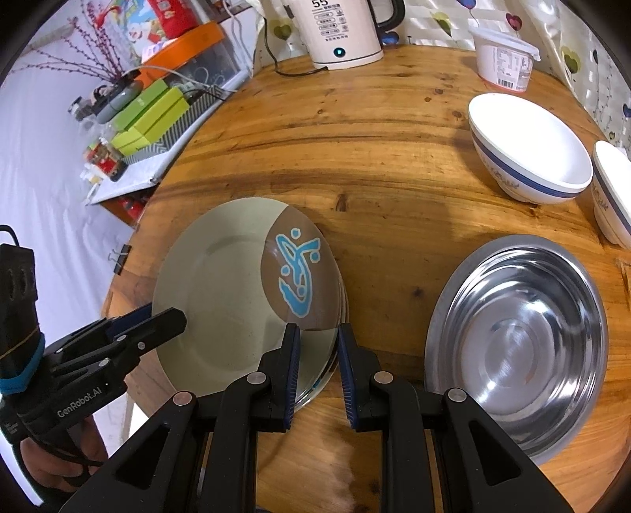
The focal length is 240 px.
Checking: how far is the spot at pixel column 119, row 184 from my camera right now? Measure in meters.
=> 0.483 meters
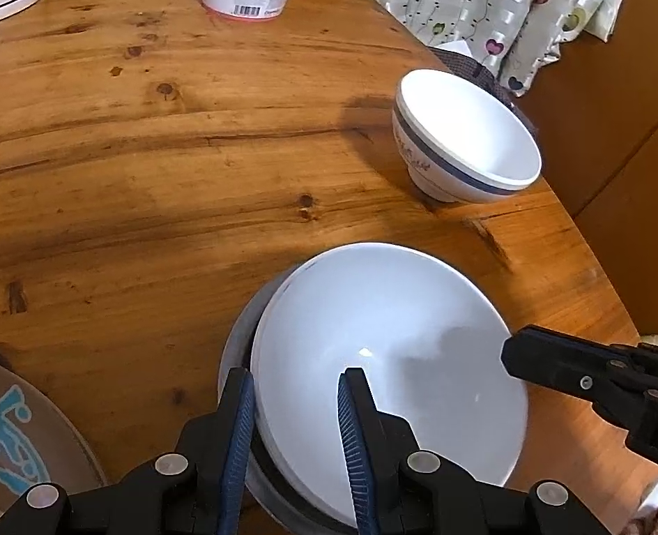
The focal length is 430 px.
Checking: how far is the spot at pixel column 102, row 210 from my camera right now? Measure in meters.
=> 0.210 meters
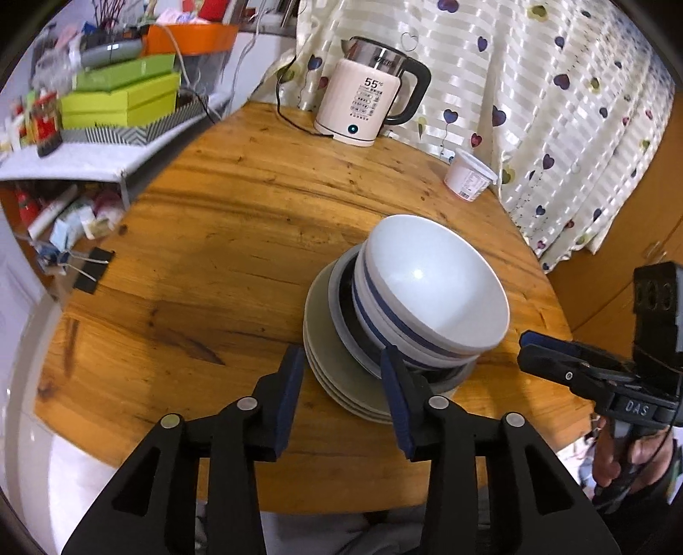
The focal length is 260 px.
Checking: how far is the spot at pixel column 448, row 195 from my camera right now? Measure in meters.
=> 0.508 meters
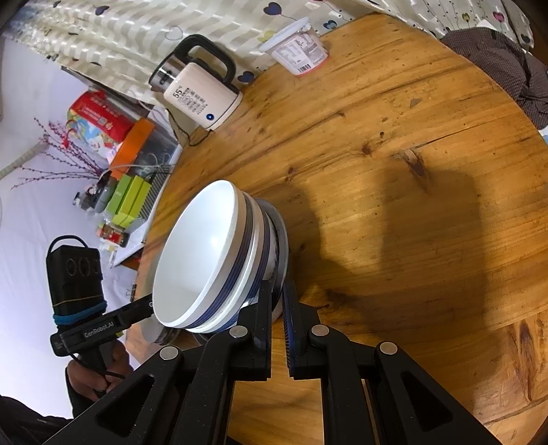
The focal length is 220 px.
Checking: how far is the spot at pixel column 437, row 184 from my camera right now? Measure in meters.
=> 0.124 meters
